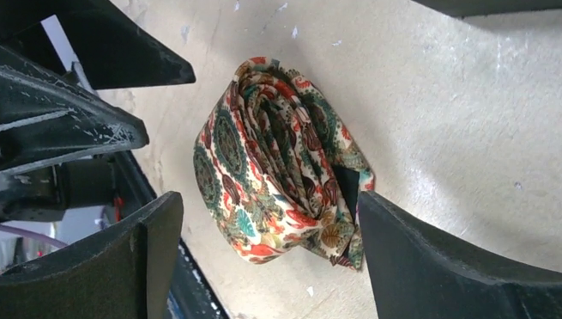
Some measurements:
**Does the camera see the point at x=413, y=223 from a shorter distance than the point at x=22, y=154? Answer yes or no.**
yes

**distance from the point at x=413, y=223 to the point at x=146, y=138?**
12.7cm

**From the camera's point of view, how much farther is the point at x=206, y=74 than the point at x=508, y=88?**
17.2cm

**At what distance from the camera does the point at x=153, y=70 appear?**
23.0cm

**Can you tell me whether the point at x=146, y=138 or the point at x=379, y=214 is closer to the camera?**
the point at x=379, y=214

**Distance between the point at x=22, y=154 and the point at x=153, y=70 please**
8.7cm

